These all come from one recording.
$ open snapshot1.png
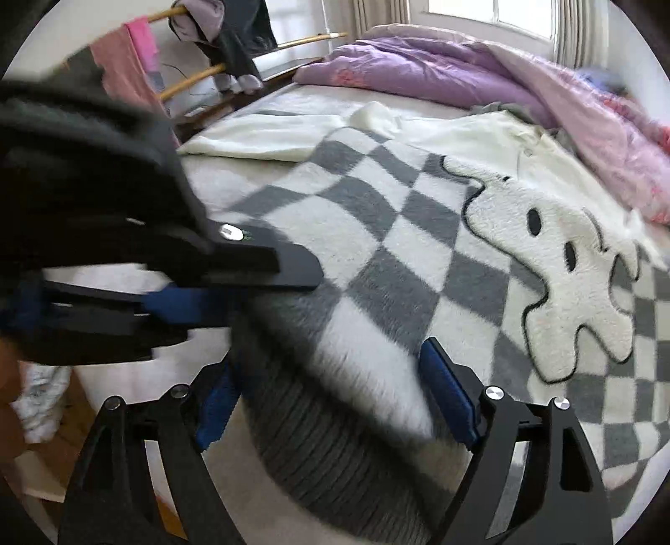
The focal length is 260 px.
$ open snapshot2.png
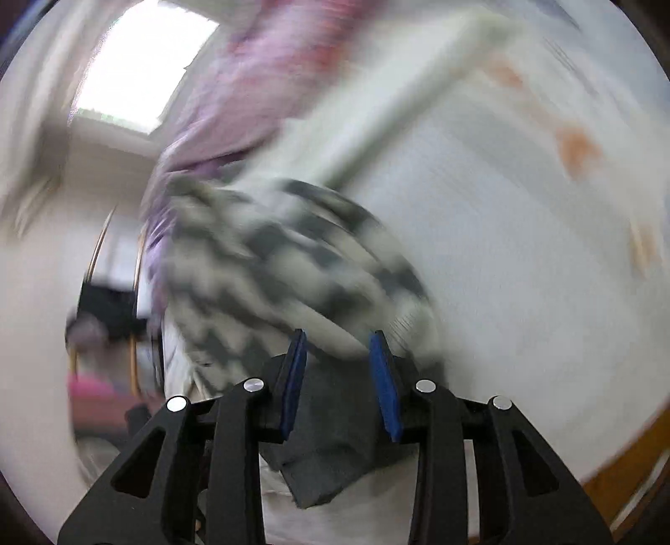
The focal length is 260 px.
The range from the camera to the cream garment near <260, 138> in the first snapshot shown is four hundred forty-seven millimetres.
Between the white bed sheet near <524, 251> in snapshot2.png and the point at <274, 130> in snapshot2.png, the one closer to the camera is the white bed sheet near <524, 251> in snapshot2.png.
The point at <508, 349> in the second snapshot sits one hundred forty-nine millimetres from the camera.
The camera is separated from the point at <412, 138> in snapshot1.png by three hundred fifty-nine millimetres.
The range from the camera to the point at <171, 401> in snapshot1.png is sixty-nine millimetres.
